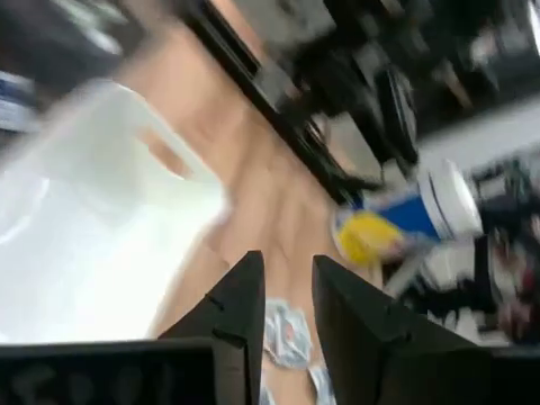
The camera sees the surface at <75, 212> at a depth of 11.4 inches.
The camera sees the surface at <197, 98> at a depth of 18.7 inches.
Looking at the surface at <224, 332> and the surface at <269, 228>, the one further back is the surface at <269, 228>.
